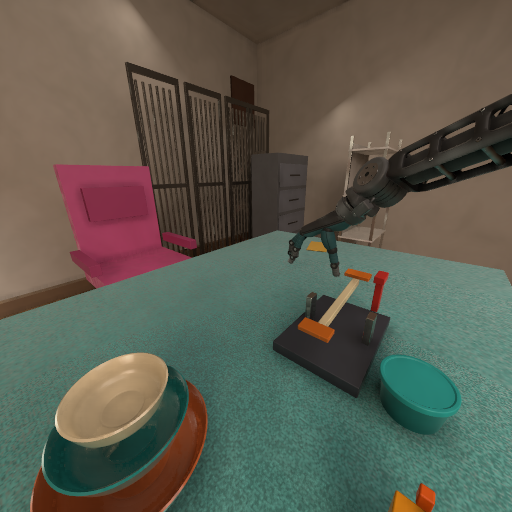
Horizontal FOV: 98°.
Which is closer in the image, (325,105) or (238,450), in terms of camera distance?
(238,450)

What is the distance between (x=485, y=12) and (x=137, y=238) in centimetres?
358.1

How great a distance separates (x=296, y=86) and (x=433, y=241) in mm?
2791

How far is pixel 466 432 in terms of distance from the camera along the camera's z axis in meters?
0.331

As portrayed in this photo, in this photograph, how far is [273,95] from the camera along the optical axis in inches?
135.32

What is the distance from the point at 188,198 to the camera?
2.378m

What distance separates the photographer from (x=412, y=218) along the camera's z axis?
8.913 ft

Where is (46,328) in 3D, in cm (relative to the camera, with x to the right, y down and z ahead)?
(-53.7, 18.6, 56.7)

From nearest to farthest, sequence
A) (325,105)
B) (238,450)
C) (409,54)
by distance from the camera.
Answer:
1. (238,450)
2. (409,54)
3. (325,105)

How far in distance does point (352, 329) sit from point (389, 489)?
10.88 inches

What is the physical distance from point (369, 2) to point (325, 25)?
0.506 metres

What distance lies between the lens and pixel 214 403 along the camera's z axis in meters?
0.377

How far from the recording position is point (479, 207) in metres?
2.320

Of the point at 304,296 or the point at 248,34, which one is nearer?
the point at 304,296

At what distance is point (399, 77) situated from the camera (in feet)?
8.036

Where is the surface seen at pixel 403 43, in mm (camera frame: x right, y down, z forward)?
(1573, -2266, 2357)

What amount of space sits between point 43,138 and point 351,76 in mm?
3336

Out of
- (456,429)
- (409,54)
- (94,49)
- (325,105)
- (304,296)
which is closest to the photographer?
(456,429)

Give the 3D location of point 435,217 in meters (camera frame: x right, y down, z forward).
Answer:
(2.089, -0.448, 2.573)

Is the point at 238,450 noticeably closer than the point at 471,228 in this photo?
Yes

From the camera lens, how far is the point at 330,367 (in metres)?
0.415

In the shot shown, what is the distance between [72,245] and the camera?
2.192 m

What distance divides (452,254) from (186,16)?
4.119 m
